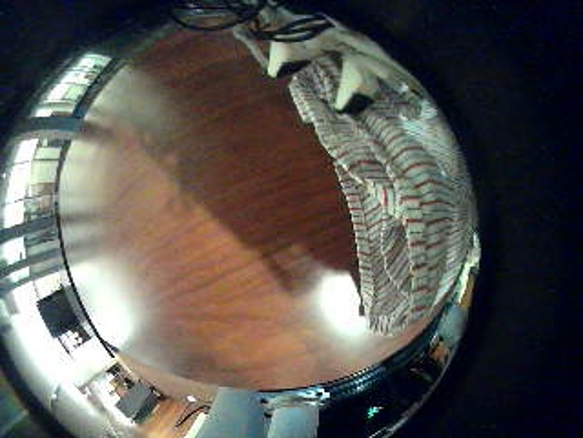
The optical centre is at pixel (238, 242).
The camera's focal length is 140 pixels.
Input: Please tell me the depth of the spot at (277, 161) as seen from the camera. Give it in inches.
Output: 2.2 inches.
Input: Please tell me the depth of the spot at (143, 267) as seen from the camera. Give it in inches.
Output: 3.6 inches.
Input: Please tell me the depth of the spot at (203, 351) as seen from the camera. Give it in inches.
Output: 3.7 inches.
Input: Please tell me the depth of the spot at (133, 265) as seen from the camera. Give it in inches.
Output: 3.8 inches.
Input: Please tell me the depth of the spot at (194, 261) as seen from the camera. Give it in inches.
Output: 3.0 inches.
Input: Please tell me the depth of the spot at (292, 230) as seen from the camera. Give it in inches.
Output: 2.4 inches.
